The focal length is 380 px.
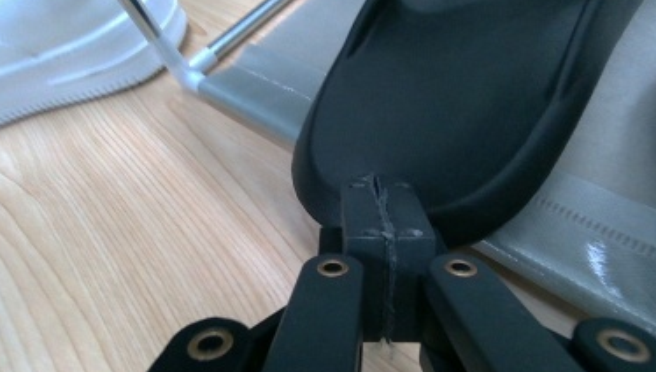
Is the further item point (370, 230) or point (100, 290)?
point (100, 290)

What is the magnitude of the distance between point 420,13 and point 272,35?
0.111 meters

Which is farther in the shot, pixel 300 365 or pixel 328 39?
pixel 328 39

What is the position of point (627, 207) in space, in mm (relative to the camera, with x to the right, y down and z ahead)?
(102, 8, 125)

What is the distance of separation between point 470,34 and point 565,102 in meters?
0.053

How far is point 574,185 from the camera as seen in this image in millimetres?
134

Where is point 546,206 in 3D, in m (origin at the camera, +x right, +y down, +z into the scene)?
(0.078, 0.007, 0.132)

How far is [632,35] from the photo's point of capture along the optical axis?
0.165 m

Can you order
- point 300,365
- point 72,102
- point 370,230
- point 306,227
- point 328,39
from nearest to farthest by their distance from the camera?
point 300,365 → point 370,230 → point 306,227 → point 328,39 → point 72,102

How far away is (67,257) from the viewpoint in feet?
0.617

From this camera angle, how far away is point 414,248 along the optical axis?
2.97 inches

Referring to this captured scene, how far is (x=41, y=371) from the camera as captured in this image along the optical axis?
15.7cm

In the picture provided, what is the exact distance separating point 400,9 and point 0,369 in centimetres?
22.6

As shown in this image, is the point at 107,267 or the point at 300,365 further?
the point at 107,267

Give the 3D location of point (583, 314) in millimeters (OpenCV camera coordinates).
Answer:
(80, 40, 115)

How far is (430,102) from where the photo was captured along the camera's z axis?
0.381 ft

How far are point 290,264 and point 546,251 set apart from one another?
9.3 cm

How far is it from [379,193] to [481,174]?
26 mm

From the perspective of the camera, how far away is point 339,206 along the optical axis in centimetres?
9.9

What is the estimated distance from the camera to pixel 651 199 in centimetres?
12.5

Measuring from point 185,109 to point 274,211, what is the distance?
0.333 ft

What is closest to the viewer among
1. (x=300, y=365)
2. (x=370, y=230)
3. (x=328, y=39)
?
(x=300, y=365)

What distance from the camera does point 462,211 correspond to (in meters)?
0.090
